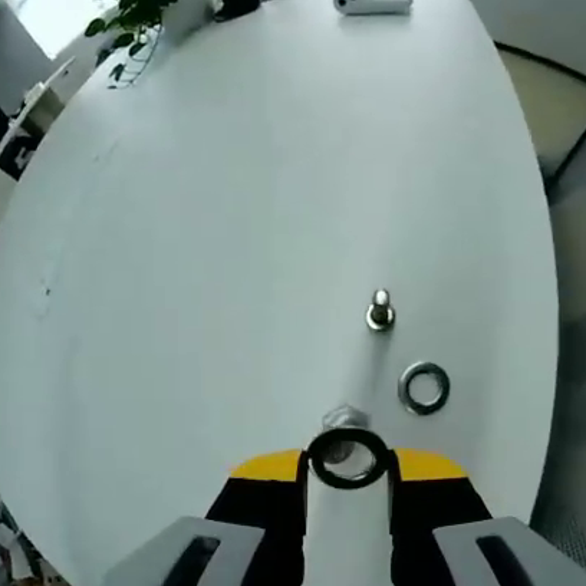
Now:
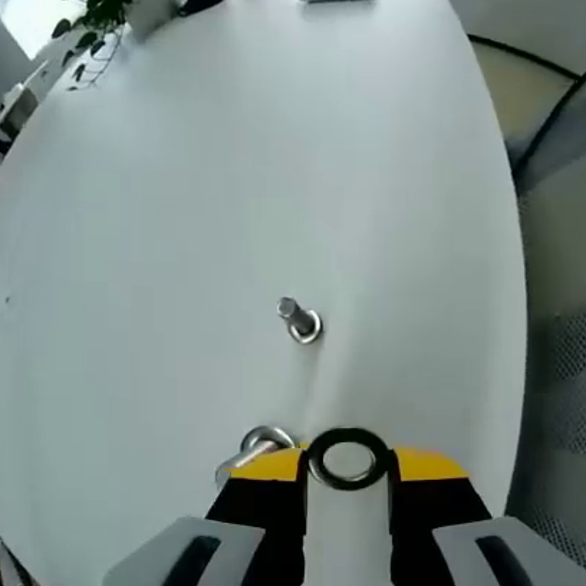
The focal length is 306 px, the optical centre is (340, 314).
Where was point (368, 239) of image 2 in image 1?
[420, 246]
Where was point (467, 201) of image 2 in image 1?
[507, 213]
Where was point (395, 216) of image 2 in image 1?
[444, 225]
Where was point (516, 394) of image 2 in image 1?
[549, 391]
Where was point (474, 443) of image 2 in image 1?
[513, 435]
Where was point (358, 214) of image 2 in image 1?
[410, 223]
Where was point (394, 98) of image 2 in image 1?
[436, 111]
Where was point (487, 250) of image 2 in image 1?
[525, 259]
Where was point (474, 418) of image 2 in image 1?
[513, 412]
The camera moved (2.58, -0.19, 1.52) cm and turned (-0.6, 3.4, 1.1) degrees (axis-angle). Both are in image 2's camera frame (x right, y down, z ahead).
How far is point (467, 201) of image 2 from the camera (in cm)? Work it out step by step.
Match in image 1: (507, 213)
Lens distortion: too large to triangulate
Depth ≈ 20.5 cm
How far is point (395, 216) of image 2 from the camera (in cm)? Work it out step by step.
Match in image 1: (444, 225)
Lens distortion: too large to triangulate
Depth ≈ 20.6 cm
